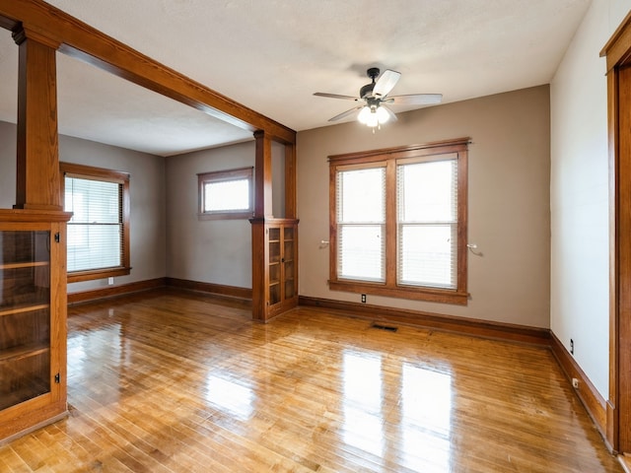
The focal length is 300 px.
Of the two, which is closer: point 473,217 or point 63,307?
point 63,307

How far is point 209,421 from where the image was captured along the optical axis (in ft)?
6.72

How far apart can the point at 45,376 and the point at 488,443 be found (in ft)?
9.50

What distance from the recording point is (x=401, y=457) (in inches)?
67.6

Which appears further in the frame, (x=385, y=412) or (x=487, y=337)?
(x=487, y=337)

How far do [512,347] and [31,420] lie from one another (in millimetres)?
4177

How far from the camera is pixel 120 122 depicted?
4387 millimetres

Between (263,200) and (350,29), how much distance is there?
7.91 ft

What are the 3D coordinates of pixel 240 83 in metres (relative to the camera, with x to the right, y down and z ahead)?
(-0.81, -1.64, 3.21)

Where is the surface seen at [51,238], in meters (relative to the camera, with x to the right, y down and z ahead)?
(-1.78, 0.02, 2.02)

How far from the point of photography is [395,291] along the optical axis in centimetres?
410

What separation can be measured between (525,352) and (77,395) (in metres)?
4.13

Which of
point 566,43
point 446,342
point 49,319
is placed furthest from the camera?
point 446,342

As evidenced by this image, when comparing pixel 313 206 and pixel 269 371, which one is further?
pixel 313 206

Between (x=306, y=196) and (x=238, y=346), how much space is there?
247 centimetres

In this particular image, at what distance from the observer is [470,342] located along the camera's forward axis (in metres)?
3.41

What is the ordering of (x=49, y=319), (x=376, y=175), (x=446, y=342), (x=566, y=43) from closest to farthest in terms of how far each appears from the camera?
(x=49, y=319) < (x=566, y=43) < (x=446, y=342) < (x=376, y=175)

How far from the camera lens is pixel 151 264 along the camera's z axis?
632 cm

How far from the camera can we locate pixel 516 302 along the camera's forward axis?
3424mm

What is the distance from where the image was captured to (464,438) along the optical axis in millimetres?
1870

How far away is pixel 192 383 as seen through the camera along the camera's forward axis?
2.54 meters

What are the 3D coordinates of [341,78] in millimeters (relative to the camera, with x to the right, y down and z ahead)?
(270, -1635, 3096)

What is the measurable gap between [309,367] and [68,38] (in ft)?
10.6
